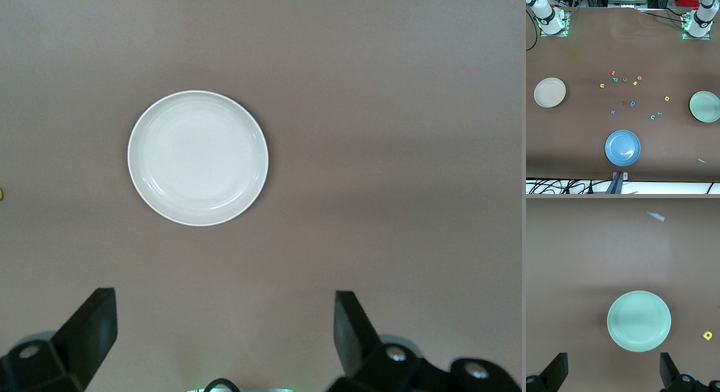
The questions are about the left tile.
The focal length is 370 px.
Prompt: Looking at the beige plate at (198, 158), how wide is it? [inches] Return JSON.
Response: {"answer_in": 7.9}

